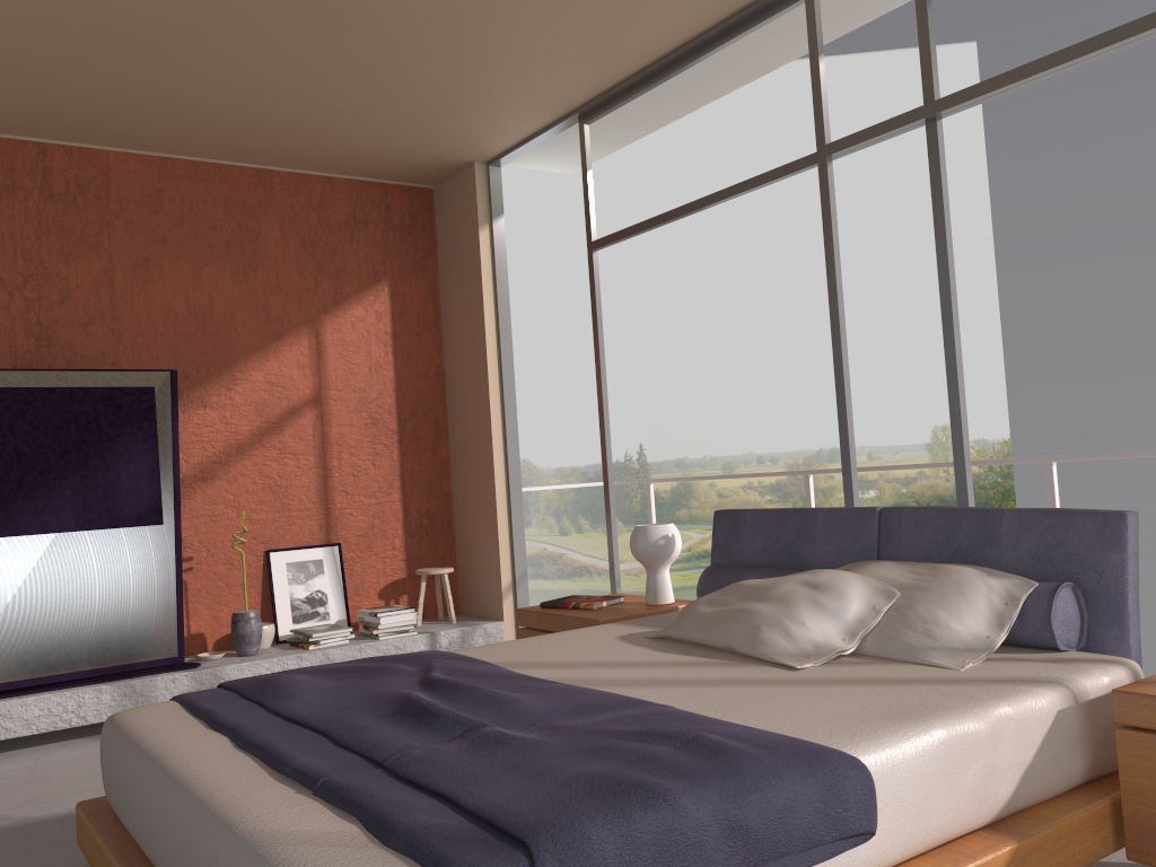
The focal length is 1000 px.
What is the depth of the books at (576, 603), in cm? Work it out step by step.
Endpoints: (541, 603), (623, 601)
Real span ≈ 36.3 cm
Span in pixels = √((623 − 541)² + (603 − 601)²) = 82 px
Depth = focal length × real span ÷ span in pixels = 1000 × 36.3 ÷ 82 = 442.7 cm
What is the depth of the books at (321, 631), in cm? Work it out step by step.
Endpoints: (295, 634), (352, 628)
Real span ≈ 32.9 cm
Span in pixels = √((352 − 295)² + (634 − 628)²) = 57 px
Depth = focal length × real span ÷ span in pixels = 1000 × 32.9 ÷ 57 = 577.2 cm
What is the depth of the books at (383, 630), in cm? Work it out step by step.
Endpoints: (359, 630), (415, 629)
Real span ≈ 33.5 cm
Span in pixels = √((415 − 359)² + (630 − 629)²) = 56 px
Depth = focal length × real span ÷ span in pixels = 1000 × 33.5 ÷ 56 = 598.2 cm
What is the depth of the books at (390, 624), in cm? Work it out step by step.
Endpoints: (358, 625), (415, 623)
Real span ≈ 33.9 cm
Span in pixels = √((415 − 358)² + (625 − 623)²) = 57 px
Depth = focal length × real span ÷ span in pixels = 1000 × 33.9 ÷ 57 = 594.7 cm
